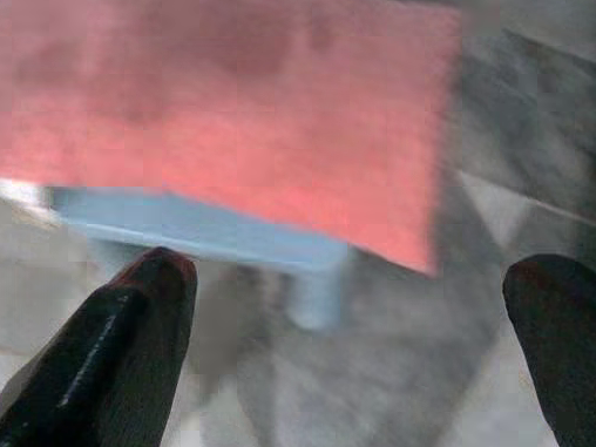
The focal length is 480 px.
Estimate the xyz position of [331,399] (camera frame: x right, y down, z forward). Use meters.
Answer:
(0.048, 0.249, 0.667)

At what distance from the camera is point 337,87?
40.6cm

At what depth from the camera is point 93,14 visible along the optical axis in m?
0.42

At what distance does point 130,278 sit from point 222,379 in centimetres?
63.5

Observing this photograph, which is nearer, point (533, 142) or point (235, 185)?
point (235, 185)

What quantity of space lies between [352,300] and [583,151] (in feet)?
1.60

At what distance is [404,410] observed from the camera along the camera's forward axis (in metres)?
0.66

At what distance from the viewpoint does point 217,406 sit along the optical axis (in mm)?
663

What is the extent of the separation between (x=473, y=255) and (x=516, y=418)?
0.803 ft

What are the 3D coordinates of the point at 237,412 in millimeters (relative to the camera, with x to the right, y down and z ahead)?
(-83, 263, 661)

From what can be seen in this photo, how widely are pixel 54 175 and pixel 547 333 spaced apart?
0.39 m

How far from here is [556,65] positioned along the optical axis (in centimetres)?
85.2

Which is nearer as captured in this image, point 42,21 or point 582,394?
point 582,394

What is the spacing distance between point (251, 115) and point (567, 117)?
0.67m

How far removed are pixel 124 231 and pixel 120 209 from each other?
2.0 centimetres

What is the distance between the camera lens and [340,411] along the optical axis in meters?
0.66

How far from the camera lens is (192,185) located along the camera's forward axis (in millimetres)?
375

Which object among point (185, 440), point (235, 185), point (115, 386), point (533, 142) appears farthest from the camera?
point (533, 142)

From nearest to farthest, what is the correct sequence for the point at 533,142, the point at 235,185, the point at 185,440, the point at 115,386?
the point at 115,386, the point at 235,185, the point at 185,440, the point at 533,142

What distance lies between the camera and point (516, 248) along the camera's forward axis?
76.3cm

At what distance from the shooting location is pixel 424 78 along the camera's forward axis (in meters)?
0.41

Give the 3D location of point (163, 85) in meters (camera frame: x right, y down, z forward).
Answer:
(-0.110, -0.113, 0.402)
